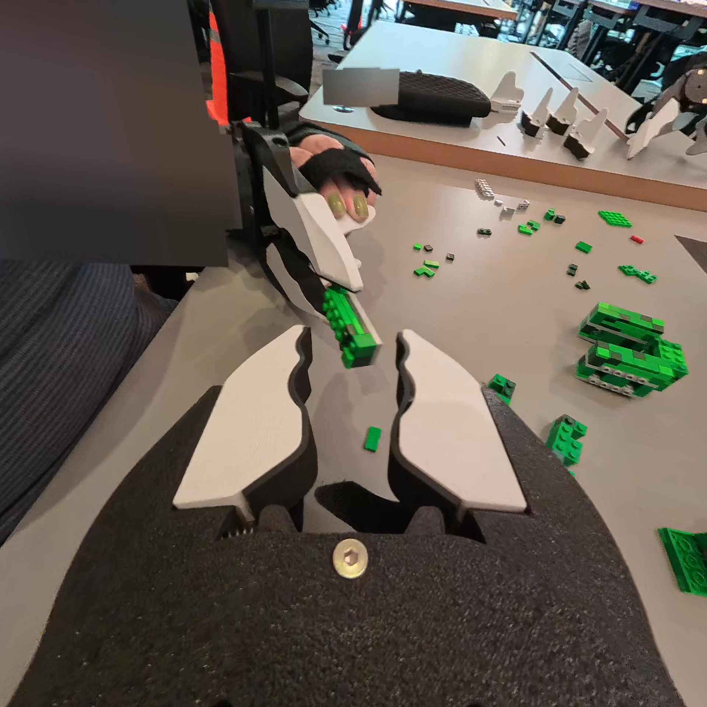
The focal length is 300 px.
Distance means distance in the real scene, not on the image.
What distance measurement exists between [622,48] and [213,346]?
485.4cm

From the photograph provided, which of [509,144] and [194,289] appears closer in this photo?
[194,289]

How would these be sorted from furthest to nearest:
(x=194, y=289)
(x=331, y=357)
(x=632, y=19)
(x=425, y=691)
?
(x=632, y=19)
(x=194, y=289)
(x=331, y=357)
(x=425, y=691)

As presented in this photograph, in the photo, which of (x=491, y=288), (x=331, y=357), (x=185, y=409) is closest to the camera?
(x=185, y=409)

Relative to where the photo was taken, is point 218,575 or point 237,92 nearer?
point 218,575

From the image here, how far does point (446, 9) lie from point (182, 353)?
9.465 ft

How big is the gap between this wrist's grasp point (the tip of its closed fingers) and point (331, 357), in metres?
0.099

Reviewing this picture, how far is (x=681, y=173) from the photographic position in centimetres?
48.1

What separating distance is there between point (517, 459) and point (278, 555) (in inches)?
2.21

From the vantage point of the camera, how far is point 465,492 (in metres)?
0.064

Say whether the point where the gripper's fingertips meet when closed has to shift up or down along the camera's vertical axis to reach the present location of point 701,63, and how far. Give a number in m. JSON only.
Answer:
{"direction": "up", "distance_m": 0.443}

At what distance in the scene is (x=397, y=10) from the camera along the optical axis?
8.200 feet

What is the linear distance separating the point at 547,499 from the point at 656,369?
0.787 feet

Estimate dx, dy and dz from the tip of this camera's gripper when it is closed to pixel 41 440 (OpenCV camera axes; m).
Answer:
(-0.168, 0.057, 0.016)

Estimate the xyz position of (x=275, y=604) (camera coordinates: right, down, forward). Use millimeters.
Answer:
(-12, 37, 44)

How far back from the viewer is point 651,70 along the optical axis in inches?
106.33

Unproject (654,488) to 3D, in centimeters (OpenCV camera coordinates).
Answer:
(20.6, 9.2, 20.3)

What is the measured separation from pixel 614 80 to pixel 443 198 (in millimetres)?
4377

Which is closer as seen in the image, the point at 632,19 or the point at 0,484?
the point at 0,484

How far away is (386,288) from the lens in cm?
29.5

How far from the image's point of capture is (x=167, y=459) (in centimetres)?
6.9

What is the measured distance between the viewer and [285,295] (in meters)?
0.212

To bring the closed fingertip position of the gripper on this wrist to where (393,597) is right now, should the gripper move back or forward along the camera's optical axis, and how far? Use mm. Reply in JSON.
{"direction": "back", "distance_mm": 98}

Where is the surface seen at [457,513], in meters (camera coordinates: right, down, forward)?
(0.022, 0.034, 0.062)

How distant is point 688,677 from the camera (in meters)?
0.148

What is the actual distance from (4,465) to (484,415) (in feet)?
0.721

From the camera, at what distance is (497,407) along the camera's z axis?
0.085 meters
